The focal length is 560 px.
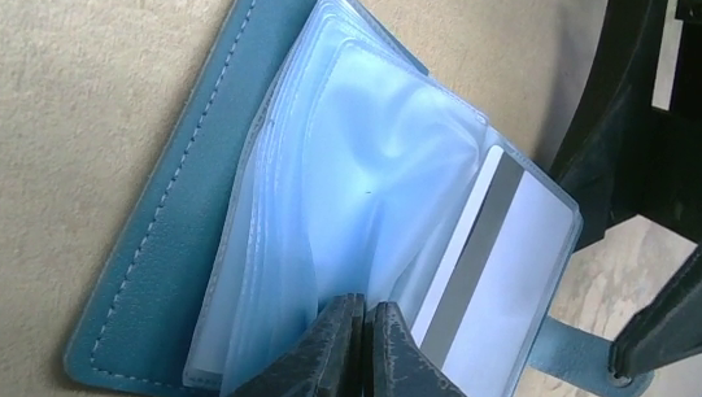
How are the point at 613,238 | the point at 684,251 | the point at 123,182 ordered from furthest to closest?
the point at 684,251
the point at 613,238
the point at 123,182

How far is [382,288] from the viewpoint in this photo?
0.487ft

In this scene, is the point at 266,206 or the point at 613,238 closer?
the point at 266,206

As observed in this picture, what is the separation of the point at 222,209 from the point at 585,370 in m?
0.151

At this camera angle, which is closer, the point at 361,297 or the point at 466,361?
the point at 361,297

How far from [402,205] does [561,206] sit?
0.248 feet

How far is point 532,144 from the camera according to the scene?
0.234m

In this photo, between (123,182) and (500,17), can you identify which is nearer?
(123,182)

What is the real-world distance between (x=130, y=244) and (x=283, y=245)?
0.104ft

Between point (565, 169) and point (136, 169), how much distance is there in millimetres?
157

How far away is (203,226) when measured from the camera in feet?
0.396

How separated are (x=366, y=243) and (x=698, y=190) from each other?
0.499 ft

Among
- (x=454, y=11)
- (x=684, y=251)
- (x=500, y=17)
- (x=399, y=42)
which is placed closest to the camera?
(x=399, y=42)

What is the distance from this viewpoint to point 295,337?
127 mm

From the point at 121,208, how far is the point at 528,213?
12.6 centimetres

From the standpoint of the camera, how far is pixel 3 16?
0.313 feet

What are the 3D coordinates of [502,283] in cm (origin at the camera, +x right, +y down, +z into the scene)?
(5.0, 2.8, 17.9)

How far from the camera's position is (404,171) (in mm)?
151

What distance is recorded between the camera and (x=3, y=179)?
0.097 metres

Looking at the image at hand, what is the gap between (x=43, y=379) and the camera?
4.06 inches

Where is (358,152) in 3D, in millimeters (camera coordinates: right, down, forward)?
(2, -12, 143)

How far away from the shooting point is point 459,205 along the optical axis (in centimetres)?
16.2

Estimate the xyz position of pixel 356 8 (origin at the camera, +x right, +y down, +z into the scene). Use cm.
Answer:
(0.2, -5.0, 14.8)
